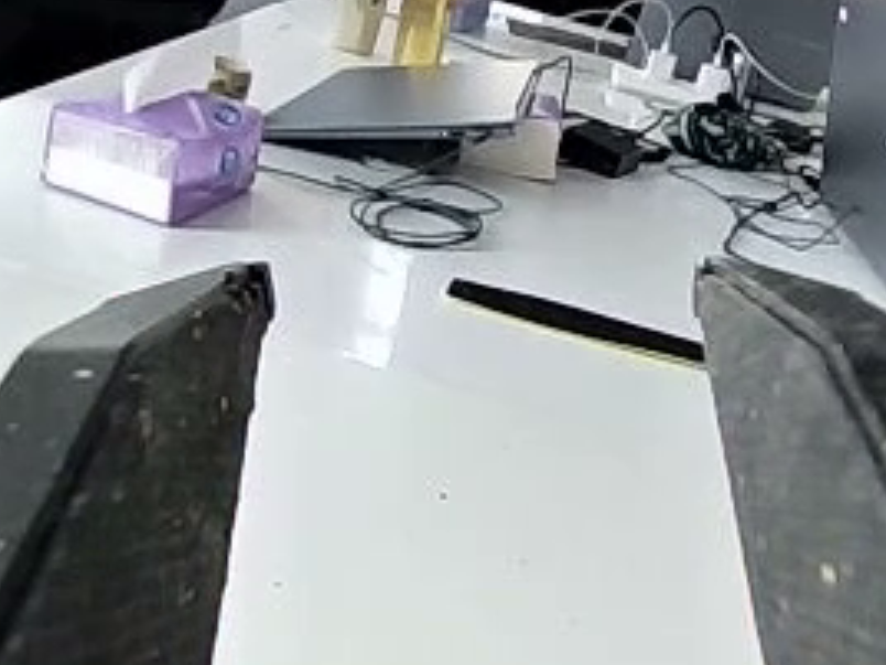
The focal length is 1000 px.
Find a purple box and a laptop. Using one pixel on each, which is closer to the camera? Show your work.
Purple box: at (163, 160), depth ≈ 62.9 cm
Laptop: at (867, 94), depth ≈ 96.7 cm
Compare the depths: 62.9 < 96.7
Answer: purple box
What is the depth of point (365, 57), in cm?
122.9
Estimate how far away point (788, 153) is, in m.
1.237
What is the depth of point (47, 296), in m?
0.520
